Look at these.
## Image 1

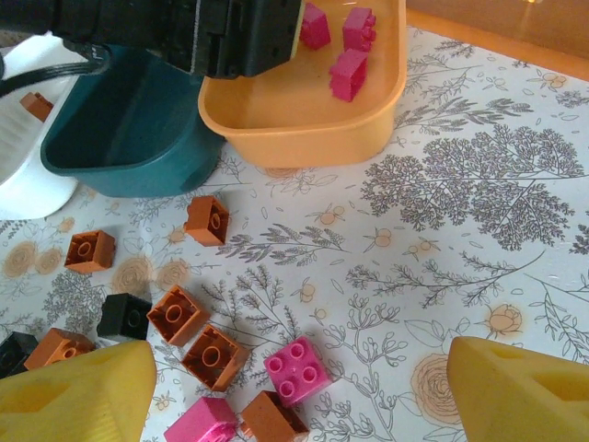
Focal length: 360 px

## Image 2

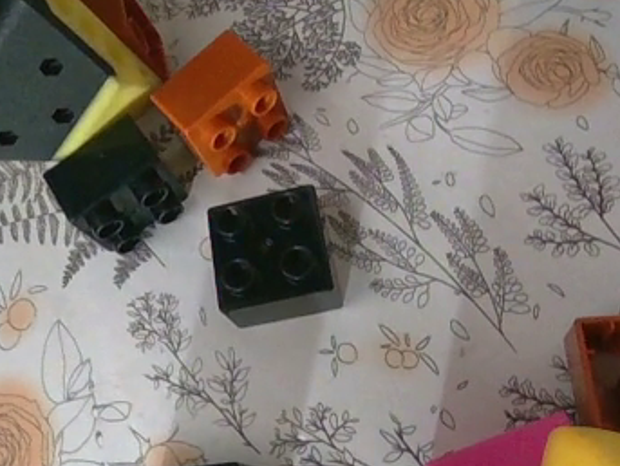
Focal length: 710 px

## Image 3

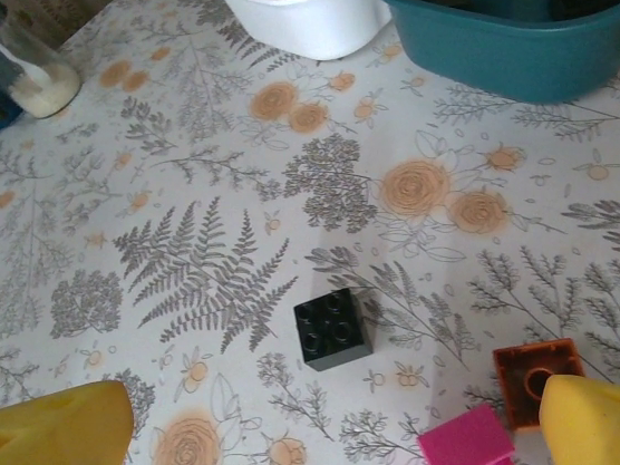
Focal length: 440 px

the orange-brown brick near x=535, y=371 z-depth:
17.0 cm.
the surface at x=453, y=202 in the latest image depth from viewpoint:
24.6 cm.
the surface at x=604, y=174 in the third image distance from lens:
22.1 cm.
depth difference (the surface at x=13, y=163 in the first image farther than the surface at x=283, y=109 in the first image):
9.0 cm.
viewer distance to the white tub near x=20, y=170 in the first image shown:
31.7 cm.
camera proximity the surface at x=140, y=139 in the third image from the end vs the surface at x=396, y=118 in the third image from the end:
The surface at x=396, y=118 in the third image from the end.
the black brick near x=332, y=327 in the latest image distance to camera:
21.2 cm.
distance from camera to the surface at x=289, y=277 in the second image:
18.5 cm.
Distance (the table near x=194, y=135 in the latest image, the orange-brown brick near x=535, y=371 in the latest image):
29.8 cm.
